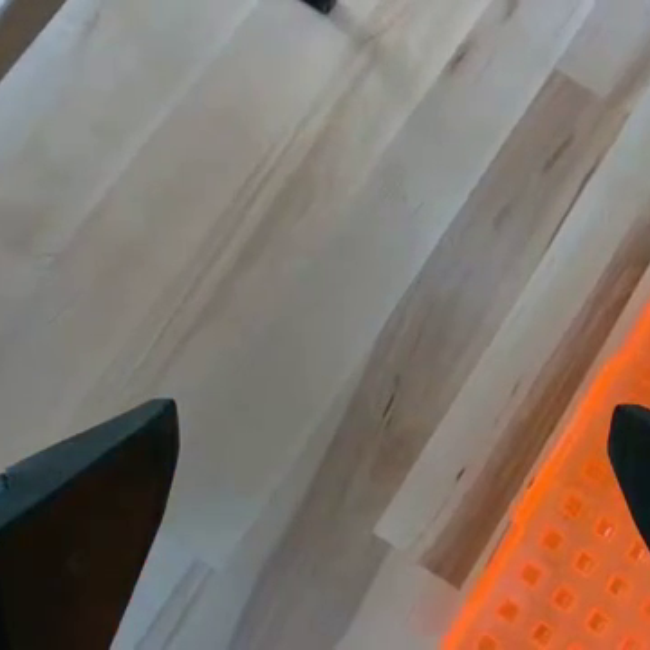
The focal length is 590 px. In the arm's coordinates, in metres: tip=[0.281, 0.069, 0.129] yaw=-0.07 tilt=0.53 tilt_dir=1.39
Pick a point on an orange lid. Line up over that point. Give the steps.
Orange lid: pixel (585, 526)
Where the gripper would land: (358, 434)
Offset right in the image ≈ 0.097 m
Offset up in the image ≈ -0.039 m
Image right, in the arm's axes = (cos(yaw), sin(yaw)) = (cos(-0.07), sin(-0.07)) = (0.998, -0.070)
Image up, in the arm's axes = (-sin(yaw), cos(yaw)) = (0.070, 0.998)
Move = offset right × image right + offset up × image up = 0.097 × (0.998, -0.070) + (-0.039) × (0.070, 0.998) = (0.094, -0.046) m
New position = tip + move = (0.281, 0.069) + (0.094, -0.046) = (0.375, 0.023) m
Distance to move = √(0.094² + (-0.046)²) = 0.105 m
Lined up to begin with (within 0.02 m)? 0.105 ≥ 0.02, so no
